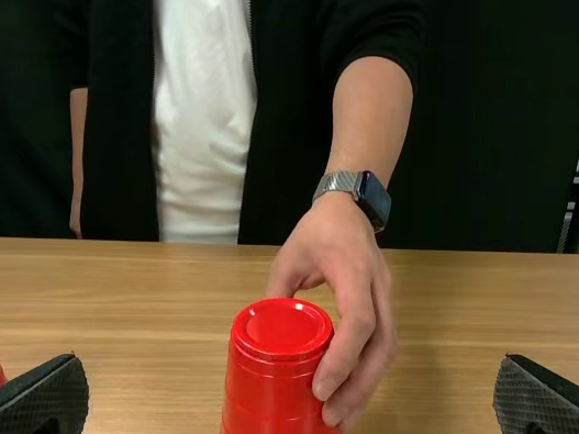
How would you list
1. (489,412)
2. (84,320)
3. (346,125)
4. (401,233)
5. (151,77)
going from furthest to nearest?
1. (401,233)
2. (151,77)
3. (84,320)
4. (346,125)
5. (489,412)

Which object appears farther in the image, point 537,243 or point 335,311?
point 537,243

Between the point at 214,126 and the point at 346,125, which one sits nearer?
the point at 346,125

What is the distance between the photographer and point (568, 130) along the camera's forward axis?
0.861 meters

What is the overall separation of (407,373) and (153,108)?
47.9cm

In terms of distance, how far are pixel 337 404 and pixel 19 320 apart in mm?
385

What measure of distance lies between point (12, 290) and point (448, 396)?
0.501 metres

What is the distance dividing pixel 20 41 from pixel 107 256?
399 millimetres

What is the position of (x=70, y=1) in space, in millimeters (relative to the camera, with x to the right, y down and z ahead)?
(-314, -309, 609)

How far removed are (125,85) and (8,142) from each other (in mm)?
303

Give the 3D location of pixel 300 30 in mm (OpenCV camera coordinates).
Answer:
(14, -244, 559)

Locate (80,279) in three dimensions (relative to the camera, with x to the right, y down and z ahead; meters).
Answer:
(-0.268, 0.080, 0.543)

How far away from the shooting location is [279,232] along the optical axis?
0.677m

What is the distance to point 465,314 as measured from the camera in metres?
0.485

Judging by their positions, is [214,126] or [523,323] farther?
[214,126]

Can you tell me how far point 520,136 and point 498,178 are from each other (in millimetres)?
92

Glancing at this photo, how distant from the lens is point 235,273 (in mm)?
571

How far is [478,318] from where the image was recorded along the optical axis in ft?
1.567

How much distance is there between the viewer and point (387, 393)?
364 millimetres

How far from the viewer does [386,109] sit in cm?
41.8

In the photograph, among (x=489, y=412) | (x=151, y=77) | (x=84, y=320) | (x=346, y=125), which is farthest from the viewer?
(x=151, y=77)

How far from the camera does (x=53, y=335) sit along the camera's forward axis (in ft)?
1.413

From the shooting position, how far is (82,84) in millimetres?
656
